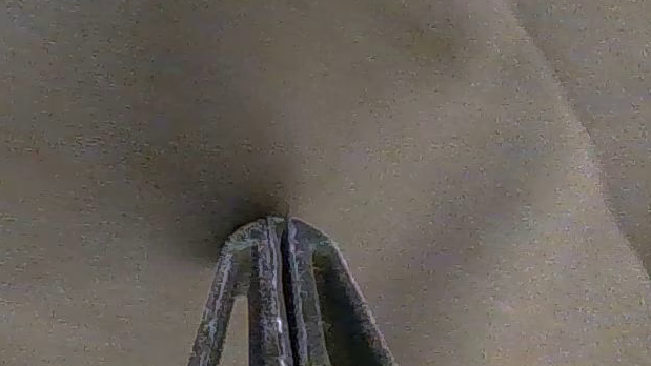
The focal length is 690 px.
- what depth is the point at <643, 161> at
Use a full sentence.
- The point at <643, 161> is at a depth of 201mm.
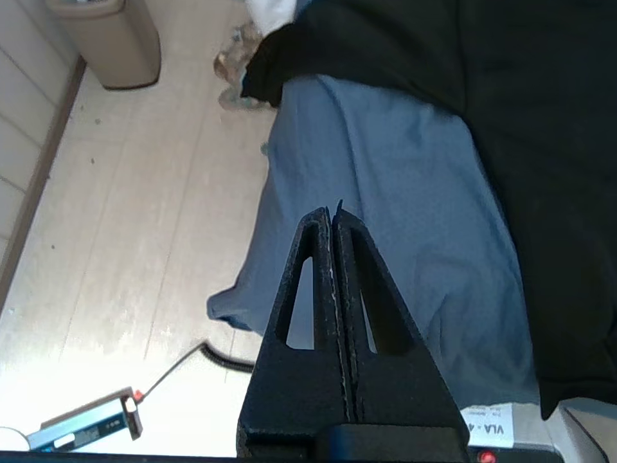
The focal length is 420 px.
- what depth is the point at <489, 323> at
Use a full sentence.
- The point at <489, 323> is at a depth of 499mm.
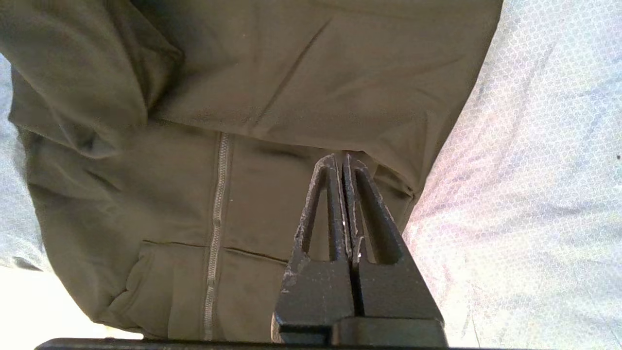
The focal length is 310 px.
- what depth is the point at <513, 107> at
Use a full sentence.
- The point at <513, 107> is at a depth of 339mm.
